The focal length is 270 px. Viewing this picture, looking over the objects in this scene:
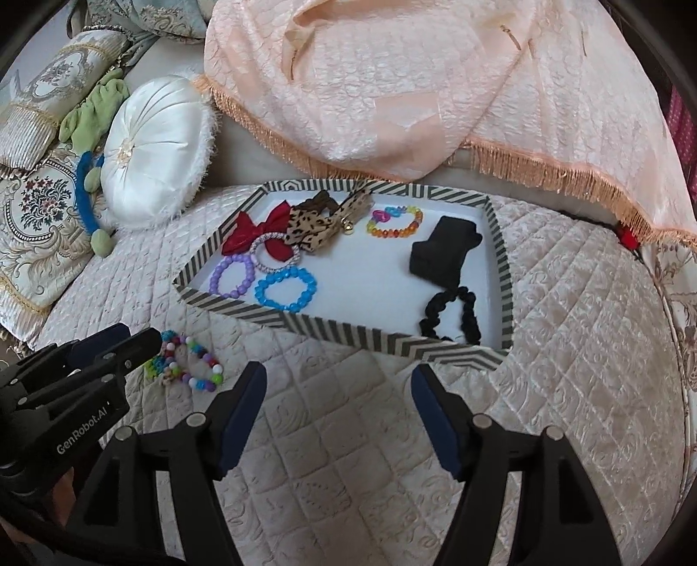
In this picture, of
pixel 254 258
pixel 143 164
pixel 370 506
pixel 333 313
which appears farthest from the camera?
pixel 143 164

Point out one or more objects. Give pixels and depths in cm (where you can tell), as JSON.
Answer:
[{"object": "rainbow bracelet", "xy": [394, 222]}, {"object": "leopard bow", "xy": [315, 224], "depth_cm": 29.3}, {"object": "multicoloured bead string", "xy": [189, 365]}, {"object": "blue bead bracelet", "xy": [285, 289]}, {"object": "striped tray", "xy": [304, 325], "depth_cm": 21.5}, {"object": "purple bead bracelet", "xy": [231, 274]}]

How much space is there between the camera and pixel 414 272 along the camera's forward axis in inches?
9.83

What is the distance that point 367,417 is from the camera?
18.0 cm

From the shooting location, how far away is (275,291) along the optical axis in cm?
27.4

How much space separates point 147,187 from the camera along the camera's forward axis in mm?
396

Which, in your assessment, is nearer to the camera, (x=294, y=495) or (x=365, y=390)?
(x=294, y=495)

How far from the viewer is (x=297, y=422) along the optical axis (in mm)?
183

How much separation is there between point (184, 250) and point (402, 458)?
40.9cm

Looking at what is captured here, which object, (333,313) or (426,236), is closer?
(333,313)

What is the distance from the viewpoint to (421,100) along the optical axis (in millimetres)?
290

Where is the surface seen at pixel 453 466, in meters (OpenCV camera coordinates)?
(0.035, 0.051, 0.063)

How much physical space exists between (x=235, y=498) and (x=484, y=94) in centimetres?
51.3

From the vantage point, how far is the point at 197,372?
0.222 metres

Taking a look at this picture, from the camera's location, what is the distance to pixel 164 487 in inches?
5.73

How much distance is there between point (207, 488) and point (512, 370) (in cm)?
22.3

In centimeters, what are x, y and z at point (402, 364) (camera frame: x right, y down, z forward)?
(5.3, 5.3, 20.5)

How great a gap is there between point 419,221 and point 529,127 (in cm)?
23.6
